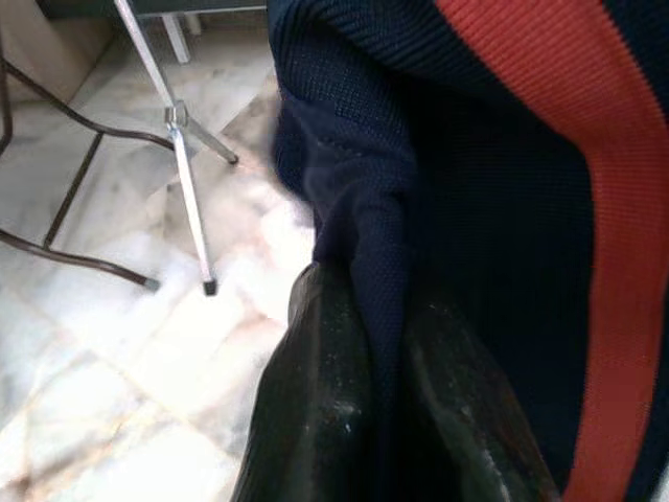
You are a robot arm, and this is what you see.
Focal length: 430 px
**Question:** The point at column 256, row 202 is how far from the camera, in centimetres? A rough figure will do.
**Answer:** approximately 107 cm

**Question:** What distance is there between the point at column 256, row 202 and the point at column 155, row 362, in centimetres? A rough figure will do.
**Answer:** approximately 45 cm

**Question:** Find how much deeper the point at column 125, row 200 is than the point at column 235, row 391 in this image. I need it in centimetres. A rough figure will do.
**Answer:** approximately 31 cm

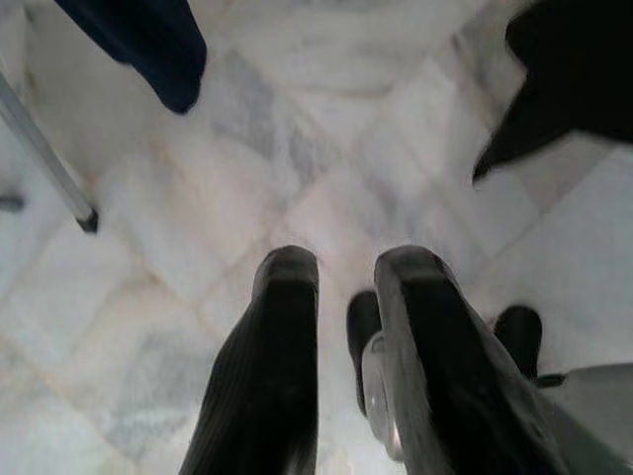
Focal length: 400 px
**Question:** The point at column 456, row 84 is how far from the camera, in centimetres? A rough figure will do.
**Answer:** approximately 63 cm

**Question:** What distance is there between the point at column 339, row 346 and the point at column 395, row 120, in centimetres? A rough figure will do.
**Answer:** approximately 37 cm

